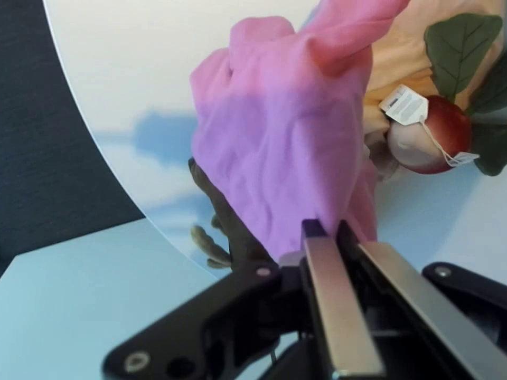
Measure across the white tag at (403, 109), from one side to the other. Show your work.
Actual size ≈ 3.5 cm
Edges: (396, 121), (415, 91)
Size in the image = √((415 − 396)² + (121 − 91)²) = 36 px
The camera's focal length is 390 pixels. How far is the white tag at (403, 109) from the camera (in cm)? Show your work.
Depth = focal length × actual size / size in the image = 390 × 3.5 / 36 = 37.9 cm
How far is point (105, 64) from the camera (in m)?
0.37
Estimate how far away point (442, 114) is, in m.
0.37
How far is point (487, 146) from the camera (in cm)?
44.5
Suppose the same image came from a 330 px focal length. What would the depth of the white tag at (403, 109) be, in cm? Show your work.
Depth = focal length × actual size / size in the image = 330 × 3.5 / 36 = 32.1 cm
